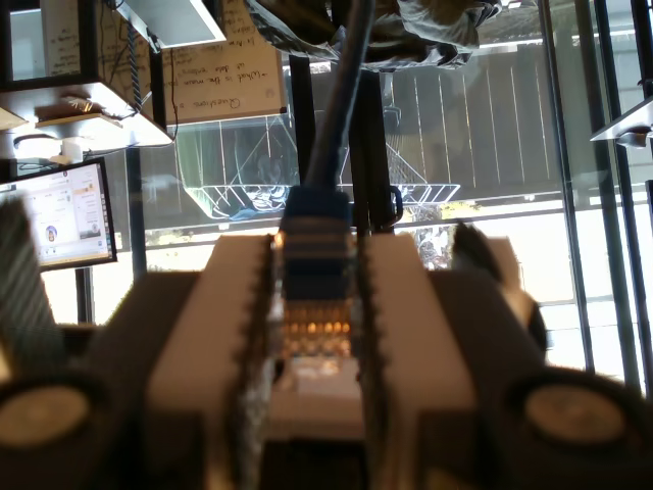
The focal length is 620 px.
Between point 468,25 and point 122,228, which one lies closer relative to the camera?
point 468,25

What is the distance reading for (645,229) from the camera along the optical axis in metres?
2.22

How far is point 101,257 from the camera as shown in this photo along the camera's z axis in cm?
188.8

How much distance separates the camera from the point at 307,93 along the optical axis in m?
2.38

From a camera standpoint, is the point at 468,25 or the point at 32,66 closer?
the point at 468,25

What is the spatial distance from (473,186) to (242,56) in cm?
104.5

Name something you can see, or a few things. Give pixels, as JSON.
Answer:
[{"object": "blue cable", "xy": [318, 240]}]

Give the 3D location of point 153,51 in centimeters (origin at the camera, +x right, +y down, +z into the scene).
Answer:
(-56.8, -65.7, 208.3)

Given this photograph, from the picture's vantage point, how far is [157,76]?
2112 millimetres

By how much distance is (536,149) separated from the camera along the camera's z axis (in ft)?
8.04

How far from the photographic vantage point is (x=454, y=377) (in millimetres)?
72

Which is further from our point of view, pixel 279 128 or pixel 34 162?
pixel 279 128

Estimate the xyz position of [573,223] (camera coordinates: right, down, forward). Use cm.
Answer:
(95.1, -9.9, 238.0)

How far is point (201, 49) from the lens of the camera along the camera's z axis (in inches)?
90.75

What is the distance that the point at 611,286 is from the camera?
230.1 centimetres

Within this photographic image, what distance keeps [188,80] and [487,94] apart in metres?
1.18

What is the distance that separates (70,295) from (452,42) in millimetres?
1687

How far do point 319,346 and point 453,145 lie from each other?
255.2cm
